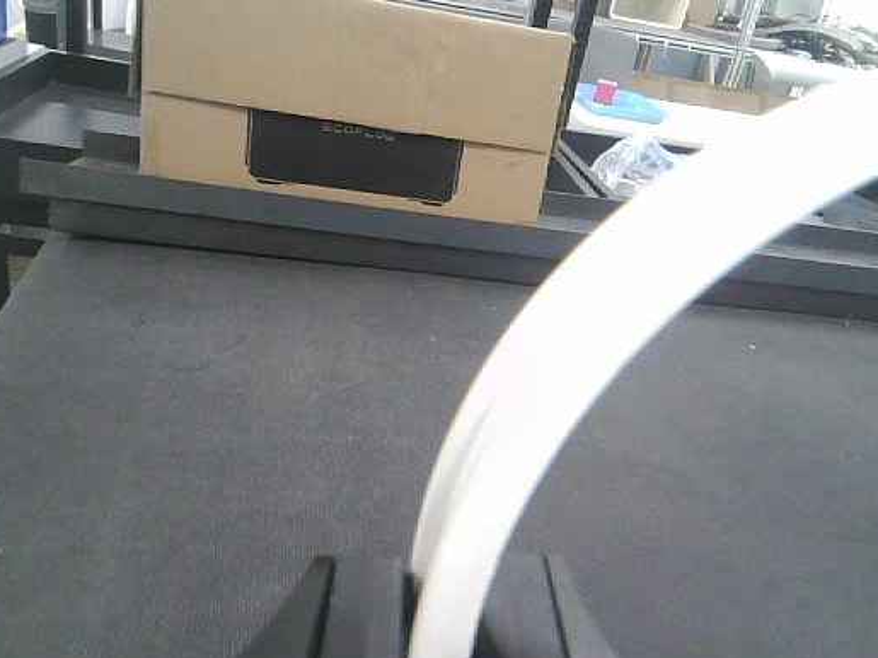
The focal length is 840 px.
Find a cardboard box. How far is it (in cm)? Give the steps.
Position in the image: (352, 92)
Edges: (142, 74), (554, 125)
Size in pixels = √((554 − 142)² + (125 − 74)²) = 415 px
True size ≈ 45.2 cm
Distance = focal length × true size ÷ size in pixels = 840 × 45.2 ÷ 415 = 91.5 cm
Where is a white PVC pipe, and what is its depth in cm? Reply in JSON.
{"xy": [578, 323], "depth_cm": 9.0}
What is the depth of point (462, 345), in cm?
86.9
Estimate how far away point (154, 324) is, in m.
0.798
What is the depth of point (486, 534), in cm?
9.2
